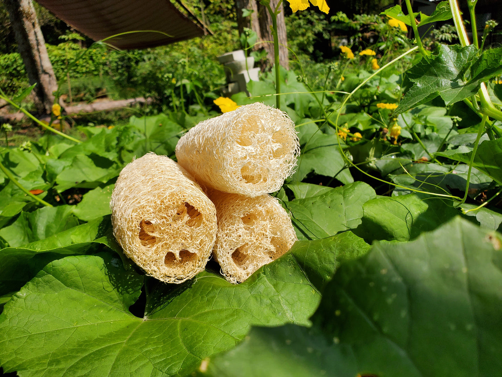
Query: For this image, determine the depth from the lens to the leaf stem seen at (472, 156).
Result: approx. 48.5 cm
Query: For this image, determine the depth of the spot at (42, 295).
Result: approx. 48.2 cm
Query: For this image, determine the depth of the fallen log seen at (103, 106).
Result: approx. 386.0 cm
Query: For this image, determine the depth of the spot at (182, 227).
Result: approx. 49.6 cm
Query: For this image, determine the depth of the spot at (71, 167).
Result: approx. 80.7 cm
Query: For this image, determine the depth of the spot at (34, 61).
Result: approx. 262.4 cm
